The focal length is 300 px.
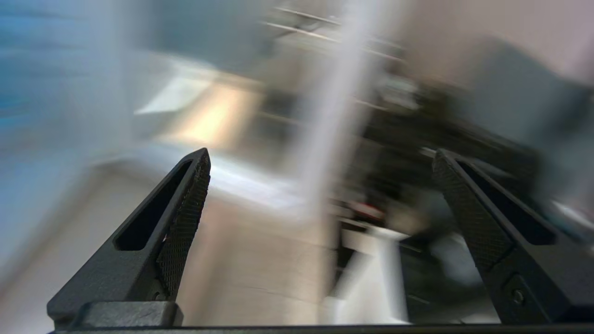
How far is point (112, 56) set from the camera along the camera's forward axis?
1.476 feet

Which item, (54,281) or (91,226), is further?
(91,226)

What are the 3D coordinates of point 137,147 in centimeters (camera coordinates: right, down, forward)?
(-29.4, -4.2, 55.4)

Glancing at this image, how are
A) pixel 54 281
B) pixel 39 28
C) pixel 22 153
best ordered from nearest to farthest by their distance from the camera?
pixel 54 281, pixel 39 28, pixel 22 153

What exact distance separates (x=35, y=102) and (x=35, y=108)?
12 mm

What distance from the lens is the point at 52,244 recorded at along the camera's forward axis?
0.399 meters

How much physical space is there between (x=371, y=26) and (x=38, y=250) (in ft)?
1.661

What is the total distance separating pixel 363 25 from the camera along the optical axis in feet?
1.205

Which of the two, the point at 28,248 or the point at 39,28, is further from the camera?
the point at 39,28

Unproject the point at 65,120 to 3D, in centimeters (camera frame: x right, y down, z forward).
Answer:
(-39.8, -8.5, 51.6)

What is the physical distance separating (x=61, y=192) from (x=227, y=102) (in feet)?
1.077

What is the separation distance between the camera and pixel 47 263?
15.06 inches

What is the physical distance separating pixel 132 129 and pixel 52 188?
0.150m

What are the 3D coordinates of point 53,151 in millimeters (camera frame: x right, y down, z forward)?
(-404, -30, 498)

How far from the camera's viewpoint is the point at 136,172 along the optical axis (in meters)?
0.533

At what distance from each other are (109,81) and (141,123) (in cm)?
8.4

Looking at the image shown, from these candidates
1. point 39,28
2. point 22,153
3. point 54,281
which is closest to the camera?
point 54,281

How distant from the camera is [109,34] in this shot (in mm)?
428

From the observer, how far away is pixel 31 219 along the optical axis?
409 mm

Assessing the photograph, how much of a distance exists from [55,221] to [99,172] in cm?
10.8

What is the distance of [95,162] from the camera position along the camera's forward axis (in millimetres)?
513

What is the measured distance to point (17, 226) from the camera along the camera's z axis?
397 mm

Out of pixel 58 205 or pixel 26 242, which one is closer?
pixel 26 242
